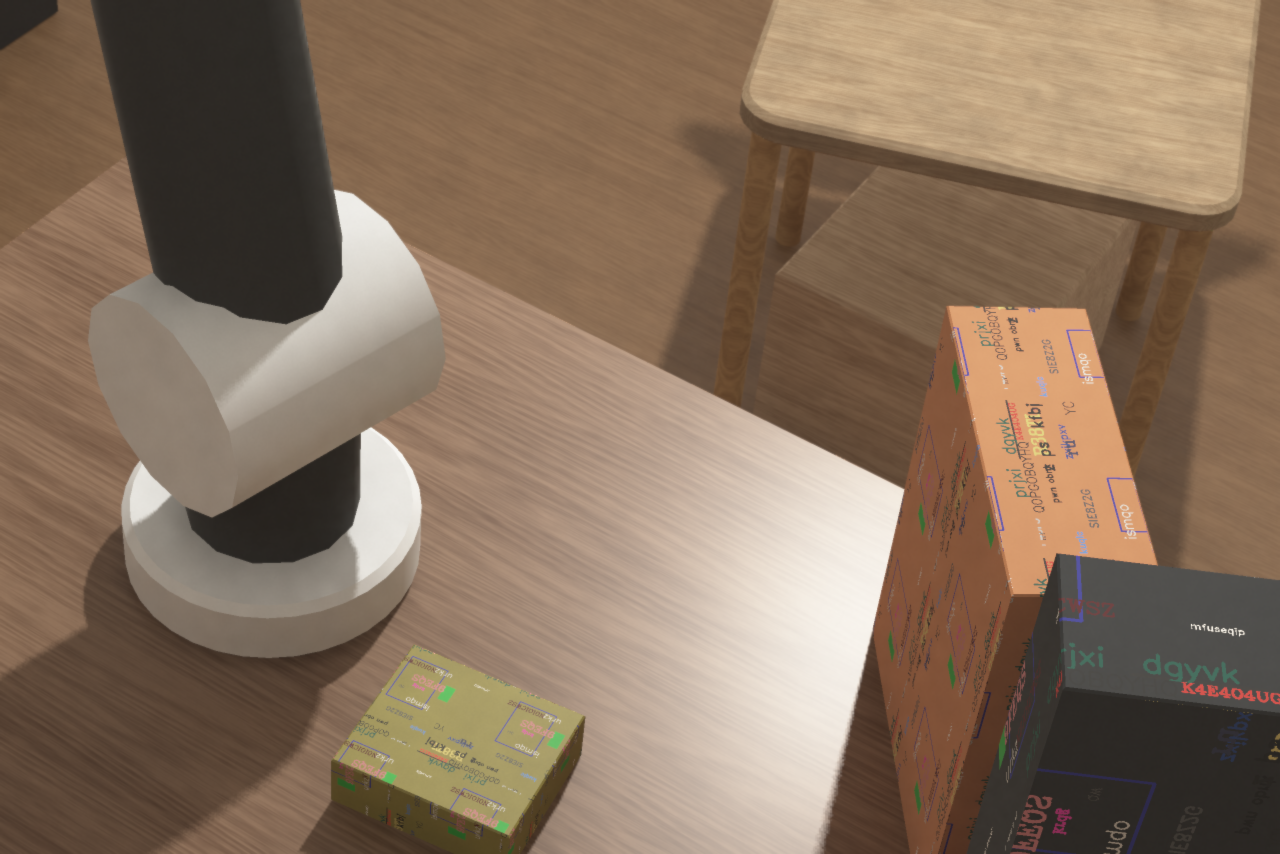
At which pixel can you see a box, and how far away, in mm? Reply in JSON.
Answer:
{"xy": [991, 543], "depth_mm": 929}

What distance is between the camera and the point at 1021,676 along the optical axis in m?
0.808

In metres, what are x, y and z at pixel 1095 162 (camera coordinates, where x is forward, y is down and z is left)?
(2.131, -0.228, -0.392)

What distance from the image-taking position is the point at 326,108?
2.837 m

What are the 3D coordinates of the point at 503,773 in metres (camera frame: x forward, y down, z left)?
(1.040, 0.145, 0.057)

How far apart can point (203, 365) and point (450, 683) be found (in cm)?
18.2

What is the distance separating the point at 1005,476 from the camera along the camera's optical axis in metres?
0.941

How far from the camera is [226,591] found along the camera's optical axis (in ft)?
3.575

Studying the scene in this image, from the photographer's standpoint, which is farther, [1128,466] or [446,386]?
[446,386]

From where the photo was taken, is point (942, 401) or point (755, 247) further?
point (755, 247)

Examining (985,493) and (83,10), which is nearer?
(985,493)

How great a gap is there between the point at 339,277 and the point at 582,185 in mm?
1757

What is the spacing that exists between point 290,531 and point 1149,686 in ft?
1.543

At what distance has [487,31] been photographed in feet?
9.738

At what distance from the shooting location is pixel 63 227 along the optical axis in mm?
1305

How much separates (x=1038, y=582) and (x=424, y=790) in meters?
0.283

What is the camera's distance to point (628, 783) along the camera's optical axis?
1077mm

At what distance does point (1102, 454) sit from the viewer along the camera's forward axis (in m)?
0.954
